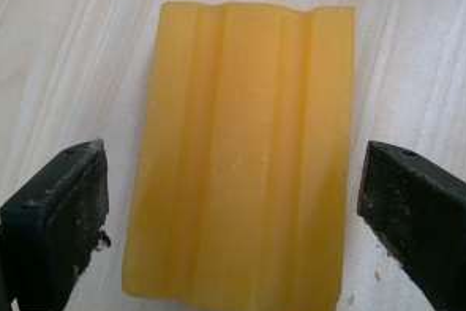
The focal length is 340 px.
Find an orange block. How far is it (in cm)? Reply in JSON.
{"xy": [240, 163], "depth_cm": 11.3}
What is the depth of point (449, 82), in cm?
13.8
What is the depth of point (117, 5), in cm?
16.7
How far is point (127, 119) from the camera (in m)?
0.156
